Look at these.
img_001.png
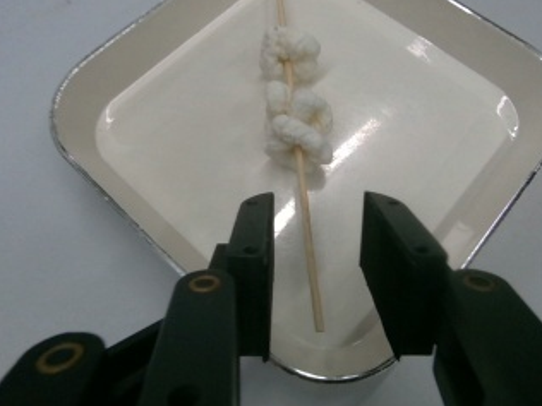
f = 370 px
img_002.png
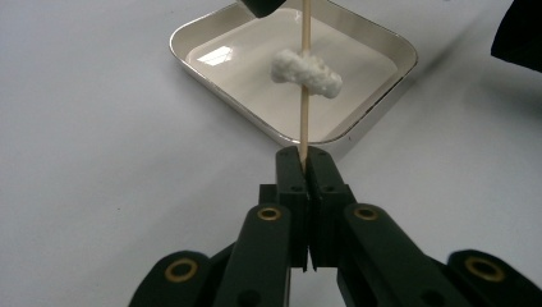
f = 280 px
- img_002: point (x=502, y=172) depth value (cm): 17.7
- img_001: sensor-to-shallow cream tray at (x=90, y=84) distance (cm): 14.3
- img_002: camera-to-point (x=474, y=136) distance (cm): 19.4
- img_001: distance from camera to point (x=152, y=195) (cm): 13.9
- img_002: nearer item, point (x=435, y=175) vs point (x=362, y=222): point (x=362, y=222)
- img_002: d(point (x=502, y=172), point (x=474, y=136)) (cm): 3.0
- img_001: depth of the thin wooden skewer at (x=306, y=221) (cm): 13.5
